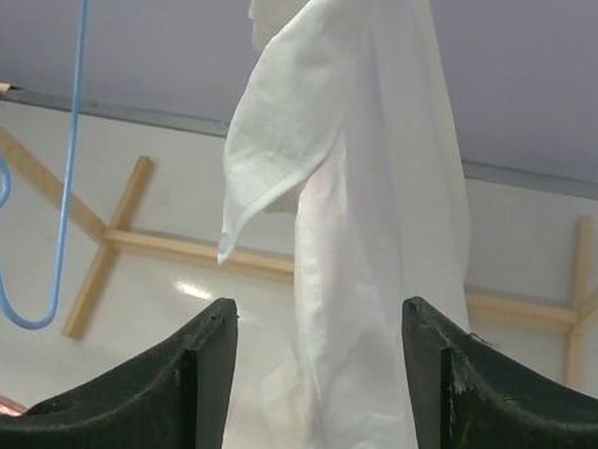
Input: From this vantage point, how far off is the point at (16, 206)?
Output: 0.796 m.
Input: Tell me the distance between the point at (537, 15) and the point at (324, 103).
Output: 0.409 m.
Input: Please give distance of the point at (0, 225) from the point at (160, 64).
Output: 0.337 m.
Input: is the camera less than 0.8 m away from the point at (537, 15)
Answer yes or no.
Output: Yes.
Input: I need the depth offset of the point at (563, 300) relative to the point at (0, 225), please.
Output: -0.204 m.
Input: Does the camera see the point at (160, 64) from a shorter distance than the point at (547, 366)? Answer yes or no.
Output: No.
